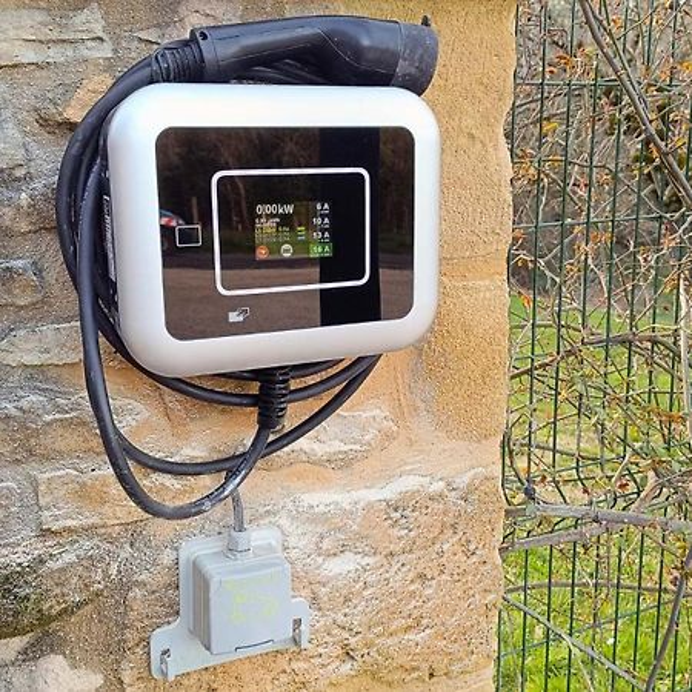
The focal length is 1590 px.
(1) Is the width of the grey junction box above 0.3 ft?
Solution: yes
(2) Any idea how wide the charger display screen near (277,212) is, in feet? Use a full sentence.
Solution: The real width of the charger display screen near (277,212) is roughly 0.7 ft.
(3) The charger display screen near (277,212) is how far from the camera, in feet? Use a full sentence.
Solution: From the lens, the charger display screen near (277,212) is about 4.5 ft away.
